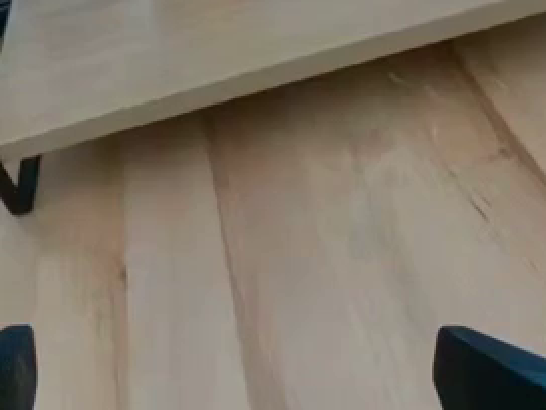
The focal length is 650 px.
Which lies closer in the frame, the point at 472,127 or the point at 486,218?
the point at 486,218

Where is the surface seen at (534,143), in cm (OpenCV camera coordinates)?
(11.3, -2.6, 30.5)

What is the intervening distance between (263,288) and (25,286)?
0.12m

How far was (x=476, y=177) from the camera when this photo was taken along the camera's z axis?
0.30 m

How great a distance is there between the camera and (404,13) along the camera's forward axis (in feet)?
1.05

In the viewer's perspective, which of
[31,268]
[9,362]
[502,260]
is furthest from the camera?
[31,268]

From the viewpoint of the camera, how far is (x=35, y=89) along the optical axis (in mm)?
335

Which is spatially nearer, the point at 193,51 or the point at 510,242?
the point at 510,242

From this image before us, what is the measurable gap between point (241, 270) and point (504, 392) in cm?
19.6

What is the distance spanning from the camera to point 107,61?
1.122 ft

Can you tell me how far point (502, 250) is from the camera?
0.875 feet

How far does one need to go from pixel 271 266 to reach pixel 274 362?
48 millimetres

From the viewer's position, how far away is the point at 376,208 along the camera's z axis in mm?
295

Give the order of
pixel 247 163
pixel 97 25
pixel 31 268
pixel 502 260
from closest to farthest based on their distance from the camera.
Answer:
pixel 502 260 → pixel 31 268 → pixel 247 163 → pixel 97 25

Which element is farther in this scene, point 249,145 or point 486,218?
point 249,145

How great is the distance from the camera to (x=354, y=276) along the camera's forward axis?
0.27 meters

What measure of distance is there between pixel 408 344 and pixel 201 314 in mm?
83

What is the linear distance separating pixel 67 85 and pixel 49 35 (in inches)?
2.47

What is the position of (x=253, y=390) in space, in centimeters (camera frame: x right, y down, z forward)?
(-0.8, 6.9, 24.0)

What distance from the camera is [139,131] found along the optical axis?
0.37 meters

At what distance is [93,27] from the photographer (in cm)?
37.2

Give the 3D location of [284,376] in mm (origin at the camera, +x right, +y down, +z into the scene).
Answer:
(3, 64, 243)

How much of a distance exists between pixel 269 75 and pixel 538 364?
9.37 inches
